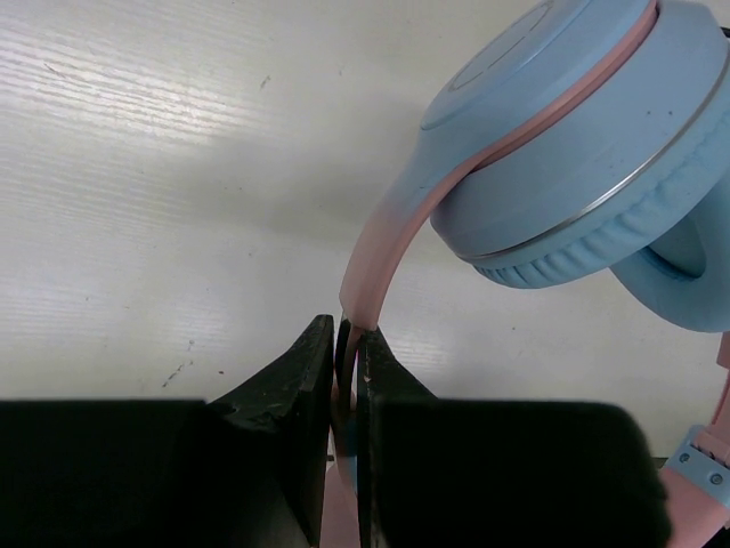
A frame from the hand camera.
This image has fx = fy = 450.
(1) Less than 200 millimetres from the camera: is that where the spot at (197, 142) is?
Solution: no
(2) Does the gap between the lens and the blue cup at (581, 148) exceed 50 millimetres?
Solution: yes
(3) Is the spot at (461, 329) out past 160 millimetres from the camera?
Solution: yes
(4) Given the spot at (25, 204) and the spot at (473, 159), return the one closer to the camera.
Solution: the spot at (473, 159)
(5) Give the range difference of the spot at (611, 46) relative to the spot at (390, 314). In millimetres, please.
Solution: -267 millimetres
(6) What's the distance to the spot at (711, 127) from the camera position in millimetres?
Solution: 89 millimetres
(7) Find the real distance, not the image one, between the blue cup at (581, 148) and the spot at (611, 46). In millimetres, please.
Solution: 20 millimetres
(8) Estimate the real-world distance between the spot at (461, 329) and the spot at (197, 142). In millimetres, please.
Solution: 248 millimetres
